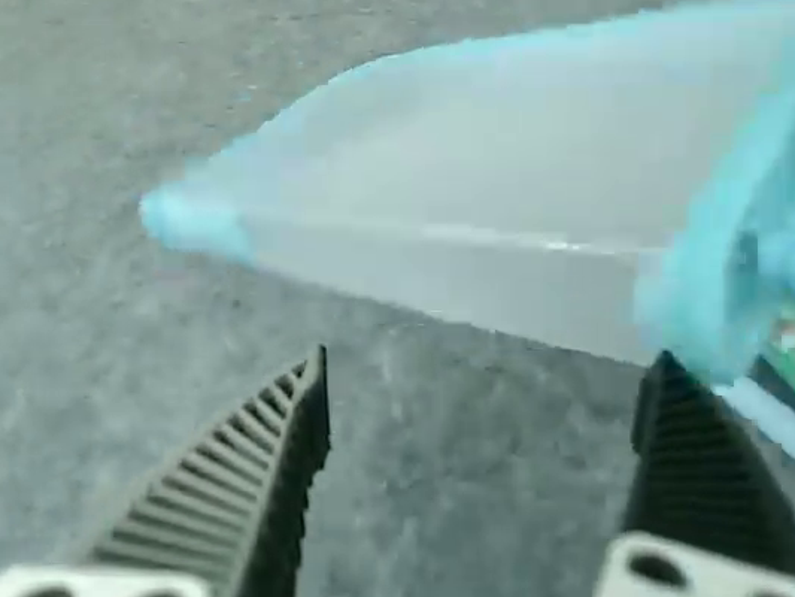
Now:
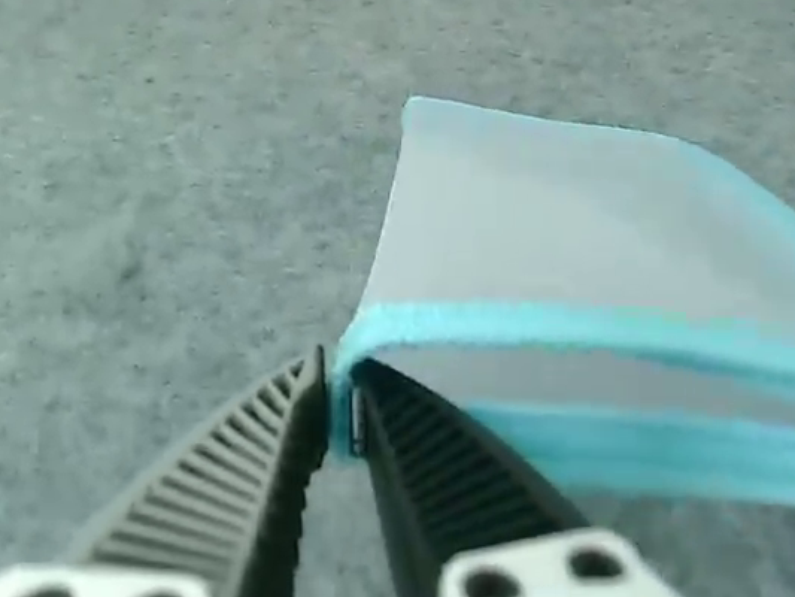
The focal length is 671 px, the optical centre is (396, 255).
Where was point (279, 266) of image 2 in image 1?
[98, 300]
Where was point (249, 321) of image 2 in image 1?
[83, 363]
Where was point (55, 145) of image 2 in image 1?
out of view
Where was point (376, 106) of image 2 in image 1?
[153, 112]
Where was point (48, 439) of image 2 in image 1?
out of view
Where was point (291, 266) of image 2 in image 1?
[110, 296]
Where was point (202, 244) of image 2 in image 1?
[17, 305]
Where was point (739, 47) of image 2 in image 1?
out of view
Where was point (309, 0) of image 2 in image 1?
[61, 26]
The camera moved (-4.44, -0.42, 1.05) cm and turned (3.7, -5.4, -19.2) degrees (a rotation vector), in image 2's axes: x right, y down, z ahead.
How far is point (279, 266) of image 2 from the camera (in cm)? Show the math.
Same point in image 1: (98, 300)
Lens distortion: small
Corrected for the turn = (98, 300) rotated by (-3.7, 5.4, 19.2) degrees = (164, 253)
Shift in x = 164 − 279 = -115 px
Pixels from centre = 164 − 396 = -232 px
Depth = (focal length × move right − pixels from centre × move ahead) ÷ shift = (671 × (-4.44) − (-232) × 1.05) ÷ (-115) = (-2979.24 − (-243.6)) ÷ (-115) = -2735.64 ÷ (-115) = 23.8 cm
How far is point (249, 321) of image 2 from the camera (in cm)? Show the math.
Same point in image 1: (83, 363)
Lens distortion: small
Corrected for the turn = (83, 363) rotated by (-3.7, 5.4, 19.2) degrees = (130, 306)
Shift in x = 130 − 249 = -119 px
Pixels from centre = 130 − 396 = -266 px
Depth = (focal length × move right − pixels from centre × move ahead) ÷ shift = (671 × (-4.44) − (-266) × 1.05) ÷ (-119) = (-2979.24 − (-279.3)) ÷ (-119) = -2699.94 ÷ (-119) = 22.7 cm
